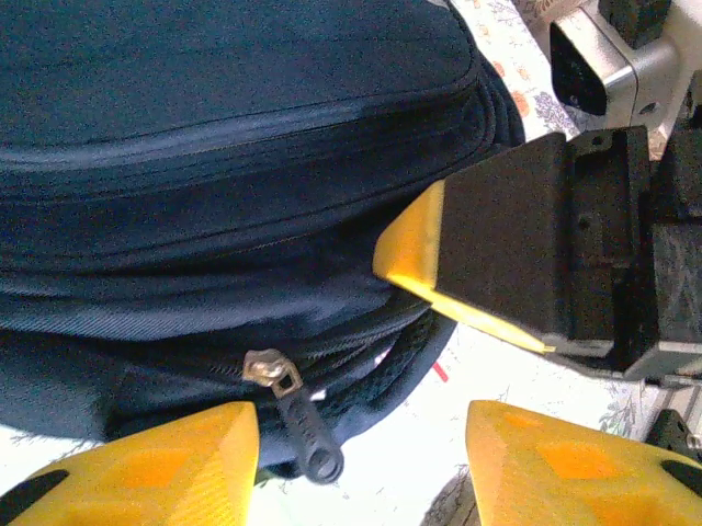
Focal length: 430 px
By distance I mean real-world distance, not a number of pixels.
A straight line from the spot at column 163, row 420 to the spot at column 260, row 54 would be 128 millimetres long.
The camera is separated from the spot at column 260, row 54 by 154 millimetres.
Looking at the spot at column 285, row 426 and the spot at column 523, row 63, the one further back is the spot at column 523, row 63.
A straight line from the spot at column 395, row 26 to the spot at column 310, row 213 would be 96 millimetres long.
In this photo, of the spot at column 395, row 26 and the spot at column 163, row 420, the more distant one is the spot at column 395, row 26.
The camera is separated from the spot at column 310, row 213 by 152 millimetres.
